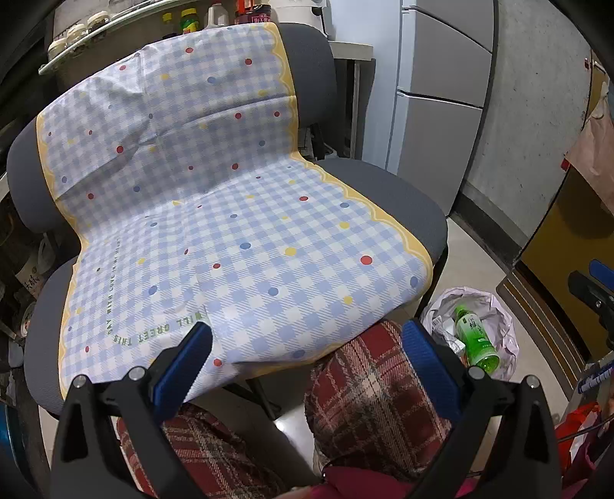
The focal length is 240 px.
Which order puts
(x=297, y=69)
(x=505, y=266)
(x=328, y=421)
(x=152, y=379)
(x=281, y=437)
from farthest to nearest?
(x=505, y=266), (x=281, y=437), (x=297, y=69), (x=328, y=421), (x=152, y=379)

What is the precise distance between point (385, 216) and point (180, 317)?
0.319 m

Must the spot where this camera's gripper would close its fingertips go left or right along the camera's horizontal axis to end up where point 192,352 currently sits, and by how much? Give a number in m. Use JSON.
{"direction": "left", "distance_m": 0.047}

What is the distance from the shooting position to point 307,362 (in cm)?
25.9

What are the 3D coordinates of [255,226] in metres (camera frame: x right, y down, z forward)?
(-0.077, -0.048, 0.348)

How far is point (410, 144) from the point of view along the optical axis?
0.597 m

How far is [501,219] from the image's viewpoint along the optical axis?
821 mm

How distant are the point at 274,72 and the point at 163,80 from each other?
0.224 m

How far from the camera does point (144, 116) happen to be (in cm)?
30.2

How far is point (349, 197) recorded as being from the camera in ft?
1.285

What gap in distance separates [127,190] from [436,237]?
1.918 ft

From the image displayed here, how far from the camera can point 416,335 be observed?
9.6 centimetres

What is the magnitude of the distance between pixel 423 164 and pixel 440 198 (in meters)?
0.293

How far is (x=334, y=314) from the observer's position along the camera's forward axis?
0.254m

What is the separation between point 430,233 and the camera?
0.324 metres

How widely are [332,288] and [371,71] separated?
0.677 m

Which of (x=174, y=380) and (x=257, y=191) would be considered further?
(x=257, y=191)

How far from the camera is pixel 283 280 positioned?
0.275 m

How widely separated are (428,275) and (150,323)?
1.195 ft

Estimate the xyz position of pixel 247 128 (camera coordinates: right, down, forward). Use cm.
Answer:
(-12.1, -26.6, 42.2)

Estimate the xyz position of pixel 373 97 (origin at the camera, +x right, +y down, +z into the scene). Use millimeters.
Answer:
(208, -503, 591)

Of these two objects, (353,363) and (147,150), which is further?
(147,150)

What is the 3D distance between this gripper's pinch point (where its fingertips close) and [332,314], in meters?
0.129

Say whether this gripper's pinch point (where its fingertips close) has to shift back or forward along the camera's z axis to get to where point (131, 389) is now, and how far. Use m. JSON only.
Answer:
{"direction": "back", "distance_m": 0.079}

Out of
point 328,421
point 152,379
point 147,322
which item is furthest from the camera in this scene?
point 328,421

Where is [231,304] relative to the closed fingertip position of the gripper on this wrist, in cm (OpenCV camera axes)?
(-8.3, 1.6, 11.9)
